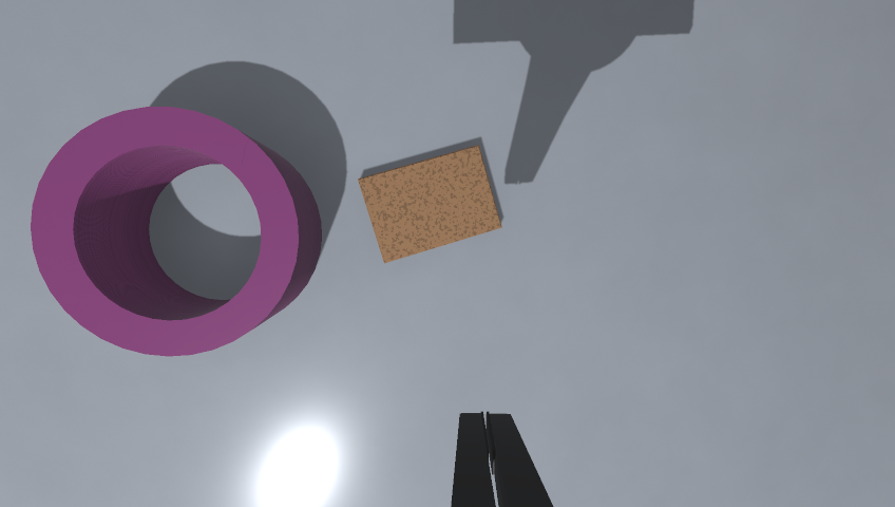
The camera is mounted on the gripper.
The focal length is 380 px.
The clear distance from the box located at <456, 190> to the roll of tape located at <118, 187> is 3cm.
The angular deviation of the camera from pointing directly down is 7 deg.
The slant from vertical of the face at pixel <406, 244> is 90 deg.
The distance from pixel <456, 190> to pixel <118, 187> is 16cm.
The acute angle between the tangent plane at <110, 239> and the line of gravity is 0 deg.
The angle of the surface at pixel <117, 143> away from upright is 90 deg.
